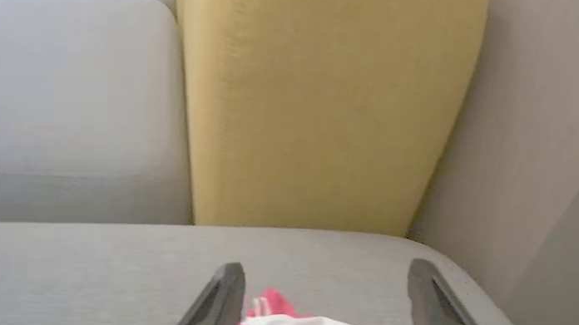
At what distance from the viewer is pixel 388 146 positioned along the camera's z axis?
0.491 meters

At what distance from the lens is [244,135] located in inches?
18.25

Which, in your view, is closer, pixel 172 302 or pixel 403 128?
pixel 172 302

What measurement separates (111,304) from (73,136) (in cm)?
32.9

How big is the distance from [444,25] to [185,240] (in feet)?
1.105

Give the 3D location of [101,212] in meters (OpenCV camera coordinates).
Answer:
(-0.228, 0.062, 0.512)

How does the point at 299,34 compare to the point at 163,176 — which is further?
the point at 163,176

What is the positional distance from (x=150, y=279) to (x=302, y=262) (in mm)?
133

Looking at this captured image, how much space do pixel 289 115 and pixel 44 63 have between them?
0.469 meters

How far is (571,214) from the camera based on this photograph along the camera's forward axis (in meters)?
0.381

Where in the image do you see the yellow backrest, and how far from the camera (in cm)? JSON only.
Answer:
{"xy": [320, 76], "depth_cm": 43.7}

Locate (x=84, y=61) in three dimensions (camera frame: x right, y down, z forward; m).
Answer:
(-0.344, -0.166, 0.757)

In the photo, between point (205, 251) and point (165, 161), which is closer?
point (205, 251)

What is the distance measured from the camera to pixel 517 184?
0.437 metres

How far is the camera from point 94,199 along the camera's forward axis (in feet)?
1.674

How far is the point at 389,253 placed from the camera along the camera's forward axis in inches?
17.09

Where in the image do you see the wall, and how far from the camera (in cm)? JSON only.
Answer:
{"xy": [578, 76], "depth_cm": 38.3}

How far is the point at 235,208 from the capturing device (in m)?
0.508

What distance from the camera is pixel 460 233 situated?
0.513m
